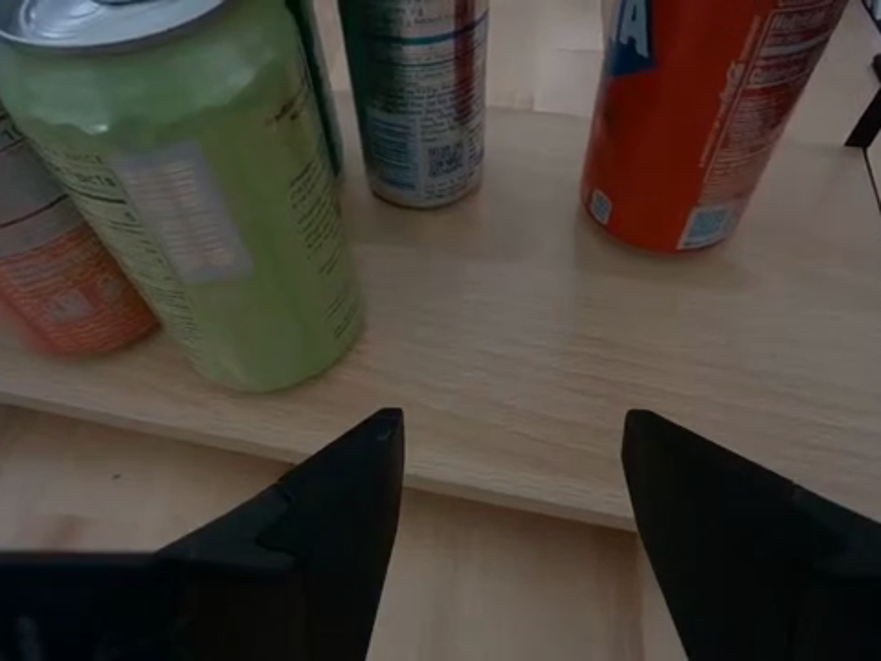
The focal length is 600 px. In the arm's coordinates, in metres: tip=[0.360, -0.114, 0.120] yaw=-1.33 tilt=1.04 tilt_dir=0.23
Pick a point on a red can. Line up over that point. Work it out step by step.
Red can: at (711, 61)
Spot straight below the gripper: (493, 612)
Gap right in the image ≈ 0.065 m
Gap up in the image ≈ 0.125 m
Image right, in the arm's axes = (cos(yaw), sin(yaw)) = (cos(-1.33), sin(-1.33)) = (0.238, -0.971)
Image up, in the arm's axes = (-sin(yaw), cos(yaw)) = (0.971, 0.238)
Move = gap right × image right + gap up × image up = 0.065 × (0.238, -0.971) + 0.125 × (0.971, 0.238) = (0.137, -0.033) m
Goal = tip + move = (0.360, -0.114) + (0.137, -0.033) = (0.497, -0.147) m
Length of the move = √(0.137² + (-0.033)²) = 0.141 m
Lined up already (within 0.02 m)? 0.141 ≥ 0.02, so no
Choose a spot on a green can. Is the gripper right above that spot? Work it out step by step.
Green can: at (160, 92)
Spot straight below the gripper: (493, 612)
Gap right in the image ≈ -0.072 m
Gap up in the image ≈ 0.059 m
Image right, in the arm's axes = (cos(yaw), sin(yaw)) = (cos(-1.33), sin(-1.33)) = (0.238, -0.971)
Image up, in the arm's axes = (-sin(yaw), cos(yaw)) = (0.971, 0.238)
Move = gap right × image right + gap up × image up = -0.072 × (0.238, -0.971) + 0.059 × (0.971, 0.238) = (0.040, 0.084) m
Goal = tip + move = (0.360, -0.114) + (0.040, 0.084) = (0.400, -0.030) m
Length of the move = √(0.040² + 0.084²) = 0.093 m
Lined up (within 0.02 m)? 0.093 ≥ 0.02, so no
